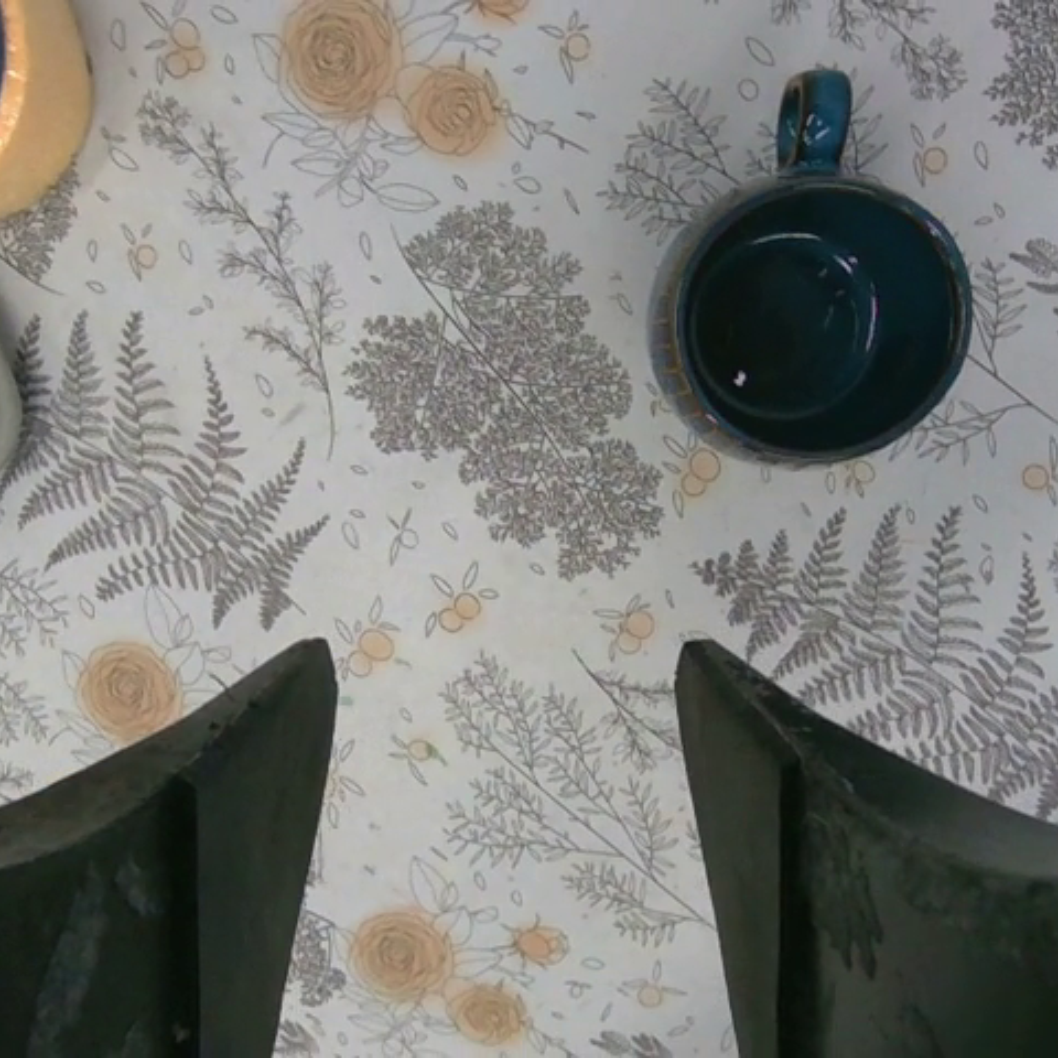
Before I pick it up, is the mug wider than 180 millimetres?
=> No.
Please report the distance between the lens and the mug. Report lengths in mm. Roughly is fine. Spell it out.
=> Three hundred five millimetres.
